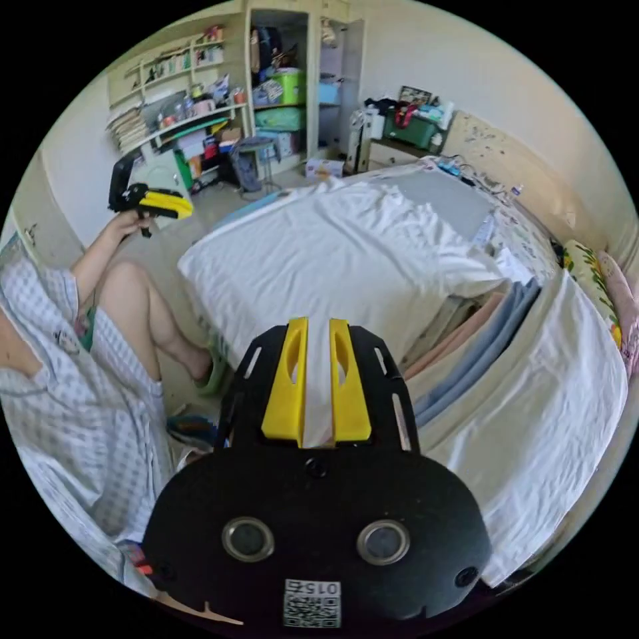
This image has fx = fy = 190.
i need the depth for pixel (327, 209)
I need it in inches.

20.6

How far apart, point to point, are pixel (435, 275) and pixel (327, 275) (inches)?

10.5

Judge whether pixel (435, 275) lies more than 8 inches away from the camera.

Yep.

